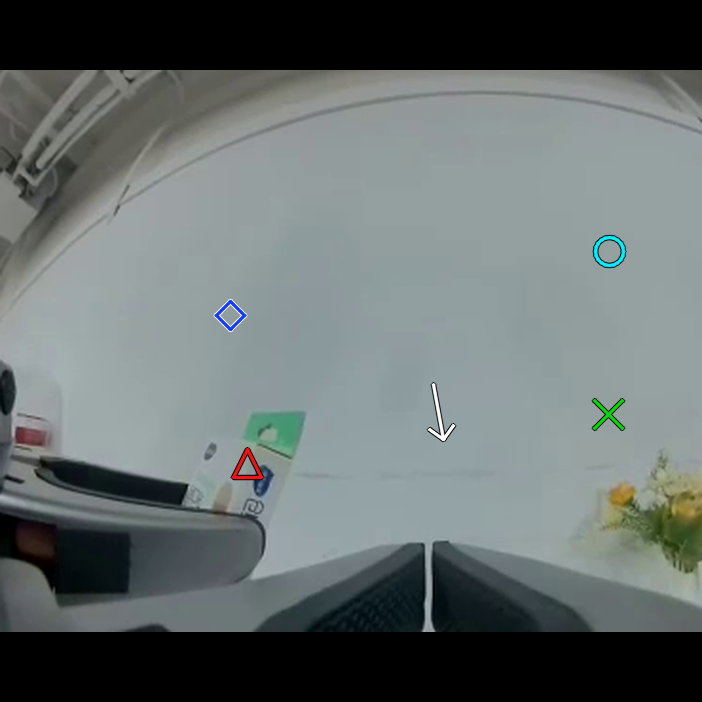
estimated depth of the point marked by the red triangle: 12 cm.
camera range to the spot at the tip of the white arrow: 40 cm.
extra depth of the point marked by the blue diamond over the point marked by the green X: 32 cm.
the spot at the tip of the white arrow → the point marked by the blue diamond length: 51 cm.
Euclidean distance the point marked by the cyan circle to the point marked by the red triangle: 67 cm.
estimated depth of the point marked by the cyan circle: 42 cm.
